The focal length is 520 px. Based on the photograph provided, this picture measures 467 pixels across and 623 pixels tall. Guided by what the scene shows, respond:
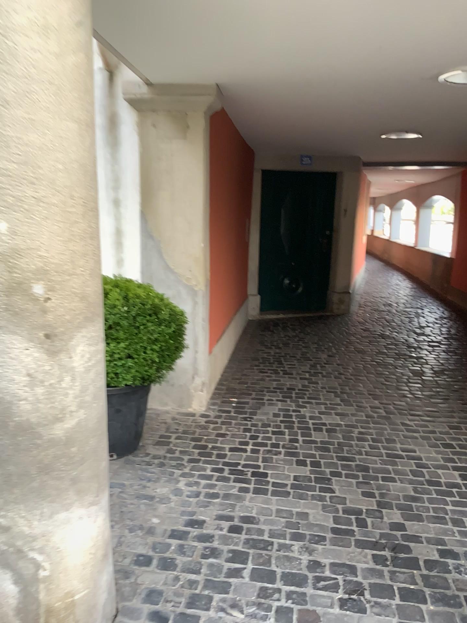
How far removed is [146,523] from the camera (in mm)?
2354

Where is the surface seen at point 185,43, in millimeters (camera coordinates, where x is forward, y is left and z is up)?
(2412, 229, 1228)

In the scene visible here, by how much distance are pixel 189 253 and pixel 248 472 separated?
4.79 ft

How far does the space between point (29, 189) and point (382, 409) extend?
9.98 feet

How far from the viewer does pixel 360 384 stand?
4250mm

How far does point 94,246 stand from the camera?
1.57 metres

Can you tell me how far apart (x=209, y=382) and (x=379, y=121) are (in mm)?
2549

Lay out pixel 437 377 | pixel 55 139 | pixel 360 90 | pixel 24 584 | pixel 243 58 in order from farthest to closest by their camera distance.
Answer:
pixel 437 377, pixel 360 90, pixel 243 58, pixel 24 584, pixel 55 139

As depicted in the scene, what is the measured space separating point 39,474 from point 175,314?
1.55 metres

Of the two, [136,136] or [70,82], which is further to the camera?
[136,136]

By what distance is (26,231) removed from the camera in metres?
1.41

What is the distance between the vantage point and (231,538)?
2277mm

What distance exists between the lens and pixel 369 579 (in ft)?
6.72

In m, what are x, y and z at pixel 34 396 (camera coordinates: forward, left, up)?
(1.50, 0.58, -0.25)

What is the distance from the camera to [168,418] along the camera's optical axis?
11.6ft

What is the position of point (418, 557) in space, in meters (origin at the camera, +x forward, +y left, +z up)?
(2.18, -0.77, -1.03)

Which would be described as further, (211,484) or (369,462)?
(369,462)

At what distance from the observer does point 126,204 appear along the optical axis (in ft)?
11.4

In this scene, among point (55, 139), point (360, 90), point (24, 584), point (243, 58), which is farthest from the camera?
point (360, 90)

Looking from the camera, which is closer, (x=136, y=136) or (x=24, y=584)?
(x=24, y=584)

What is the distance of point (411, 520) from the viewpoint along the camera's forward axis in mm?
2428

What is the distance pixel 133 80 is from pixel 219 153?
1745mm

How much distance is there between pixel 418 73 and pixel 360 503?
2.30 m
